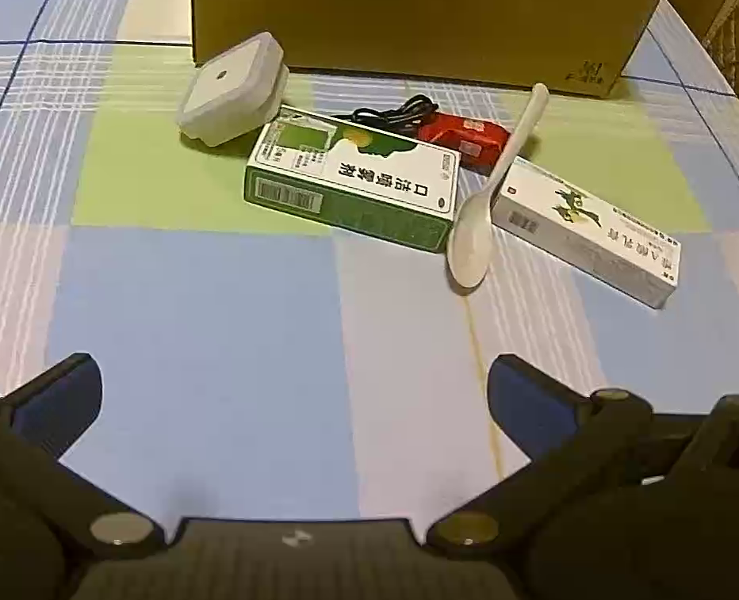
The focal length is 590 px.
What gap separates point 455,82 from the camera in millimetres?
421

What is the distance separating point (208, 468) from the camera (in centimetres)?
25.8

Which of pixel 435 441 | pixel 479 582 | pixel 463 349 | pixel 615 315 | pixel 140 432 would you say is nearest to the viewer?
pixel 479 582

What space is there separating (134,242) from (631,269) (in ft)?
0.945

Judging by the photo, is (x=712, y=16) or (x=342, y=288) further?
(x=712, y=16)

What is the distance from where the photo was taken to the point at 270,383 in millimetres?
285

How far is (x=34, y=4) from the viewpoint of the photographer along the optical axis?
37.9 cm

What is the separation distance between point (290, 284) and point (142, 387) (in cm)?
9.5

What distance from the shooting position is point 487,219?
346 millimetres

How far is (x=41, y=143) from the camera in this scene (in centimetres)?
32.1

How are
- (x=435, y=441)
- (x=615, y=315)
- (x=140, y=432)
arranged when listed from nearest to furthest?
1. (x=140, y=432)
2. (x=435, y=441)
3. (x=615, y=315)

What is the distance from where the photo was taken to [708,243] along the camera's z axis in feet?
1.314

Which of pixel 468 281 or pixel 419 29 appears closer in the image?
pixel 468 281

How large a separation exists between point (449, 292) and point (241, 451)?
0.142m

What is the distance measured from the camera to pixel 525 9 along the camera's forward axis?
0.357 meters

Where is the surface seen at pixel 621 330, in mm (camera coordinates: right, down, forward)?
(155, 22, 344)

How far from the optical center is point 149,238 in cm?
30.8

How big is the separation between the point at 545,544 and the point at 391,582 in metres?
0.019

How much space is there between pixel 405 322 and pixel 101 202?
7.23 inches

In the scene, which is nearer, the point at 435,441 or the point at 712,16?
the point at 435,441

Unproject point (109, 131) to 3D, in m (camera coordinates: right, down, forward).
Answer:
(-0.162, -0.104, 0.336)

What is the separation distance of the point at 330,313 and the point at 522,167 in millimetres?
151

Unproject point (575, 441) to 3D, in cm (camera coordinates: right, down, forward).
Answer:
(3.3, 2.3, 9.0)
